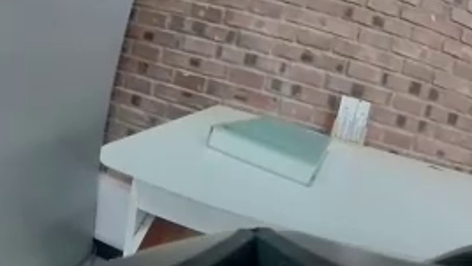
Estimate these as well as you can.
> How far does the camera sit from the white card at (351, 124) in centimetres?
~76.6 cm.
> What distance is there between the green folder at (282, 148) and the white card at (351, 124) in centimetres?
~48.1 cm.
